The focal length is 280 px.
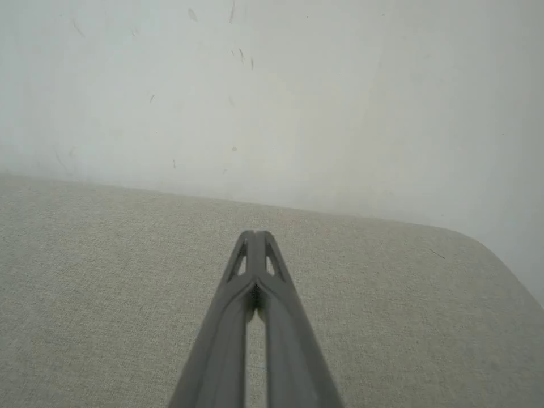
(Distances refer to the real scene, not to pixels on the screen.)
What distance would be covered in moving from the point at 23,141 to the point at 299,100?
594 mm

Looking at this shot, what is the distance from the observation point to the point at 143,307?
0.825 ft

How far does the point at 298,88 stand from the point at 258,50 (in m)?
0.088

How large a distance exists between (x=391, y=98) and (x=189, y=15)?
0.349 meters

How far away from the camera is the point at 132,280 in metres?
0.276

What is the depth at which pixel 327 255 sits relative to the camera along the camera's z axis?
14.05 inches

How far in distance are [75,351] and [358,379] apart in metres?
0.229

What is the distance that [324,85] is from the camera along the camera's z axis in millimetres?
466

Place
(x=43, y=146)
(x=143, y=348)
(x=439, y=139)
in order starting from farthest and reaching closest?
(x=43, y=146)
(x=439, y=139)
(x=143, y=348)

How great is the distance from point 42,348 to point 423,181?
0.600m

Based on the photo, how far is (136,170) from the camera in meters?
0.584

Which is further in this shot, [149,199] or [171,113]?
[171,113]

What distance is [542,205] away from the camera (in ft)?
1.805

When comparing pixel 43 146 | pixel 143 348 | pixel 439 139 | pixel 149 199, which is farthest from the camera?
pixel 43 146

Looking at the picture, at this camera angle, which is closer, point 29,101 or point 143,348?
point 143,348

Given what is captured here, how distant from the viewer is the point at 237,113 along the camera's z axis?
502mm

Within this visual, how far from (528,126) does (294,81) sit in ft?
1.311

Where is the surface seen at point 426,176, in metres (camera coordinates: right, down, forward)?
(0.291, -0.052, 0.540)

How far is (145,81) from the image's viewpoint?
481mm

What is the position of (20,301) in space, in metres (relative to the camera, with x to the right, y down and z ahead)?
(-0.231, 0.090, 0.238)

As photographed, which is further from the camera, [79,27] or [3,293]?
[79,27]

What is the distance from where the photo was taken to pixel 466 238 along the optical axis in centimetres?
47.7

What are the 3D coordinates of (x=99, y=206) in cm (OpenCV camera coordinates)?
(-25.2, 0.4, 39.3)
